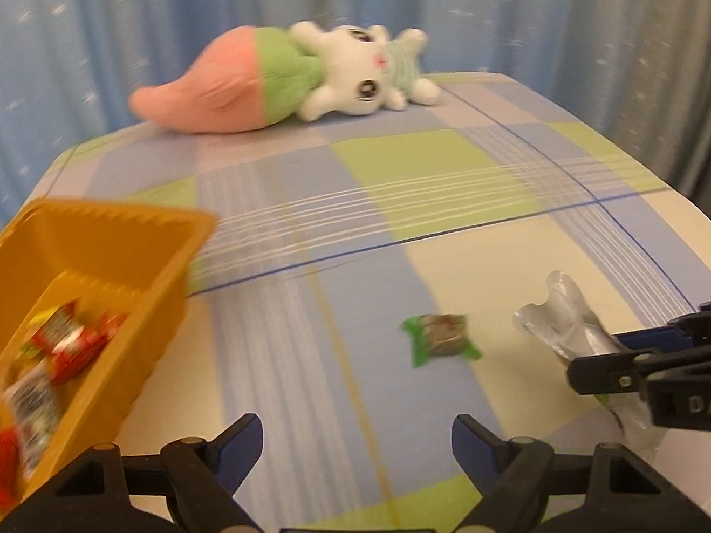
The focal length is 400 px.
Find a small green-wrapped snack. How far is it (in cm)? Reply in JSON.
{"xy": [442, 336], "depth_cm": 23.1}
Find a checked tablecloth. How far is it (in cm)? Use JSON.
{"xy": [423, 187], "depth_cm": 35.0}
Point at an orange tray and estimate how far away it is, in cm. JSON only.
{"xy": [99, 236], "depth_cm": 25.2}
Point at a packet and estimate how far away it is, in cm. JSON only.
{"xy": [563, 316], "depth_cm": 19.3}
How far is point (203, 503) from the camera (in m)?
0.068
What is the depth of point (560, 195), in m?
0.346
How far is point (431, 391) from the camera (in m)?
0.224
